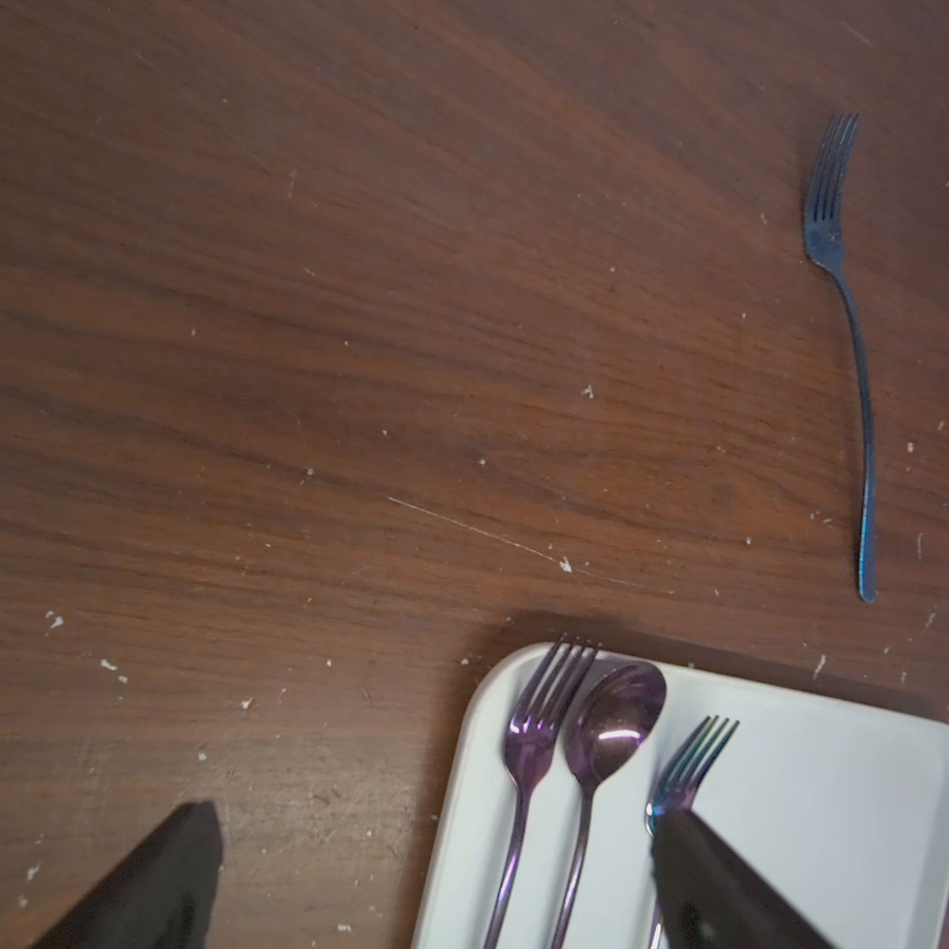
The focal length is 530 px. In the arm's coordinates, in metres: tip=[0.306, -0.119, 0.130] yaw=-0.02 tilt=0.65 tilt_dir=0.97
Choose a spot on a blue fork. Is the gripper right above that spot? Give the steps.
Blue fork: at (822, 199)
Spot straight below the gripper: (316, 666)
Offset right in the image ≈ 0.267 m
Offset up in the image ≈ 0.216 m
Image right, in the arm's axes = (cos(yaw), sin(yaw)) = (cos(-0.02), sin(-0.02)) = (1.000, -0.020)
Image up, in the arm's axes = (-sin(yaw), cos(yaw)) = (0.020, 1.000)
Move = offset right · image right + offset up · image up = 0.267 · (1.000, -0.020) + 0.216 · (0.020, 1.000) = (0.271, 0.211) m
Goal = tip + move = (0.306, -0.119) + (0.271, 0.211) = (0.577, 0.092) m
Length of the move = √(0.271² + 0.211²) = 0.343 m
Lined up (within 0.02 m)? 0.343 ≥ 0.02, so no
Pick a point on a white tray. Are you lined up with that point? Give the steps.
White tray: at (838, 785)
Spot straight below the gripper: (316, 666)
Offset right in the image ≈ 0.286 m
Offset up in the image ≈ -0.083 m
Image right, in the arm's axes = (cos(yaw), sin(yaw)) = (cos(-0.02), sin(-0.02)) = (1.000, -0.020)
Image up, in the arm's axes = (-sin(yaw), cos(yaw)) = (0.020, 1.000)
Move = offset right · image right + offset up · image up = 0.286 · (1.000, -0.020) + (-0.083) · (0.020, 1.000) = (0.284, -0.089) m
Goal = tip + move = (0.306, -0.119) + (0.284, -0.089) = (0.590, -0.208) m
Length of the move = √(0.284² + (-0.089)²) = 0.298 m
Lined up (within 0.02 m)? 0.298 ≥ 0.02, so no
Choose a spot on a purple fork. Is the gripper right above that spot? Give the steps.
Purple fork: at (549, 693)
Spot straight below the gripper: (316, 666)
Offset right in the image ≈ 0.092 m
Offset up in the image ≈ -0.015 m
Image right, in the arm's axes = (cos(yaw), sin(yaw)) = (cos(-0.02), sin(-0.02)) = (1.000, -0.020)
Image up, in the arm's axes = (-sin(yaw), cos(yaw)) = (0.020, 1.000)
Move = offset right · image right + offset up · image up = 0.092 · (1.000, -0.020) + (-0.015) · (0.020, 1.000) = (0.092, -0.017) m
Goal = tip + move = (0.306, -0.119) + (0.092, -0.017) = (0.398, -0.136) m
Length of the move = √(0.092² + (-0.017)²) = 0.094 m
Lined up (within 0.02 m)? 0.094 ≥ 0.02, so no
